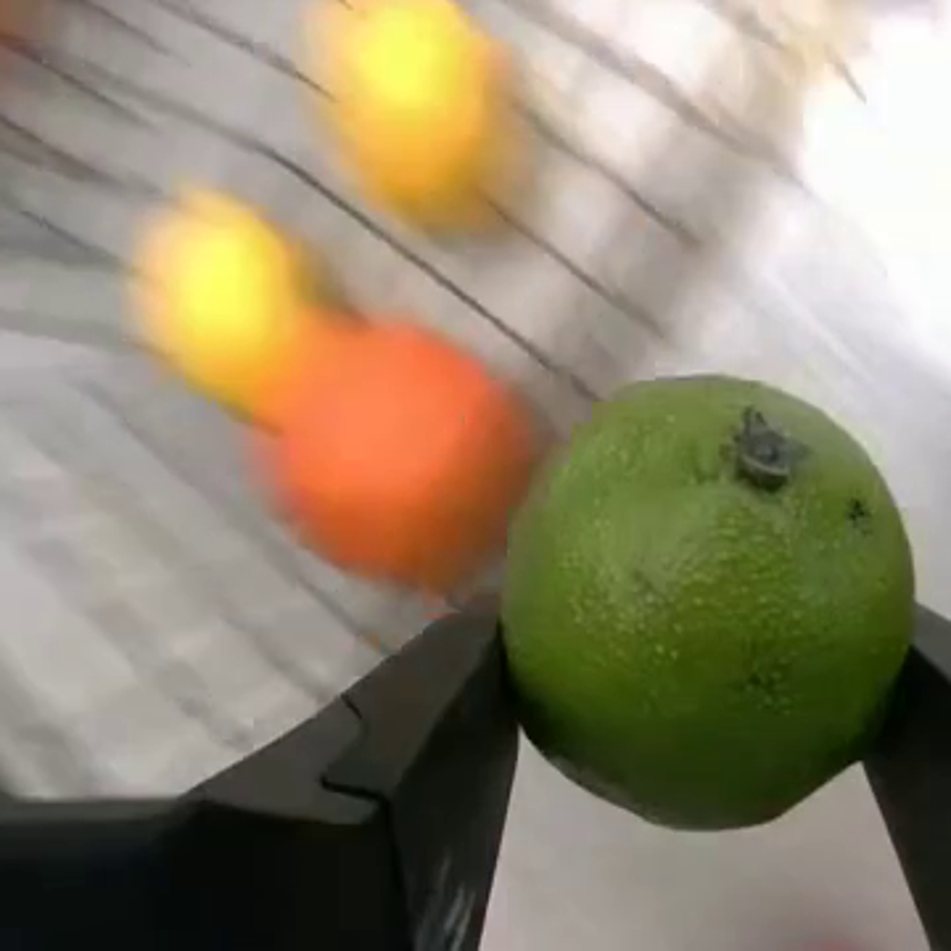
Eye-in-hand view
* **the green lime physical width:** 42 mm.
